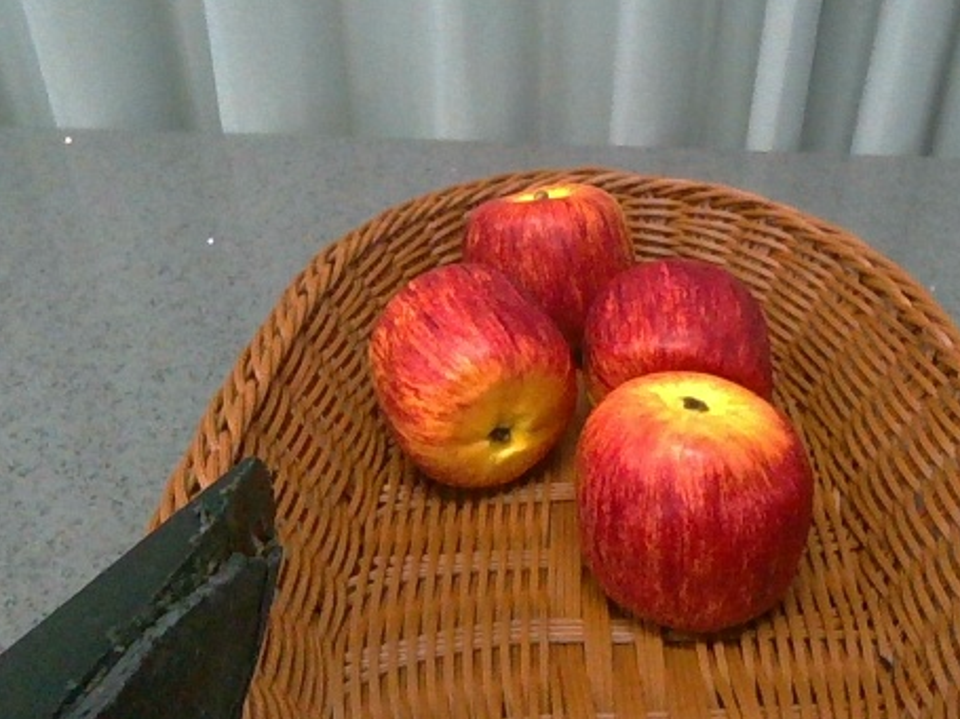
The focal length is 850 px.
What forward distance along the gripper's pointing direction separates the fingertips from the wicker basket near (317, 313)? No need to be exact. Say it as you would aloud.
eighteen centimetres
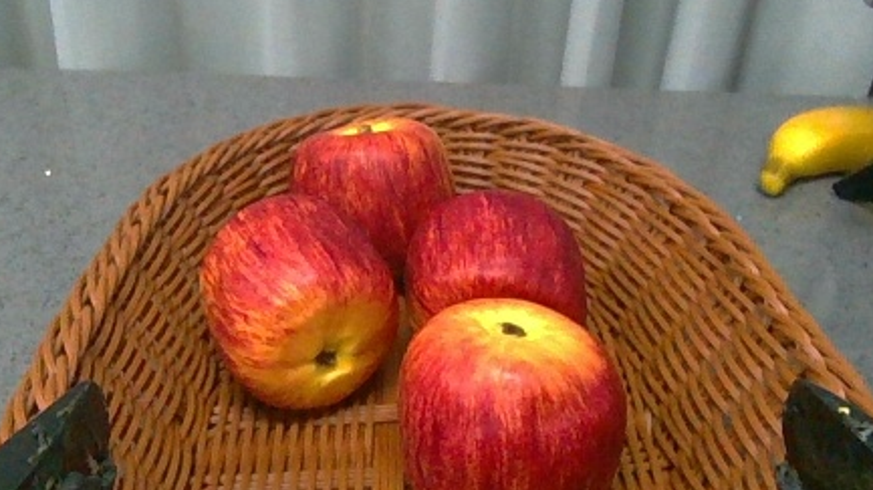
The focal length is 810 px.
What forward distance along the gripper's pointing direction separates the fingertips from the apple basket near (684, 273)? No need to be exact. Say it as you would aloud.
eighteen centimetres
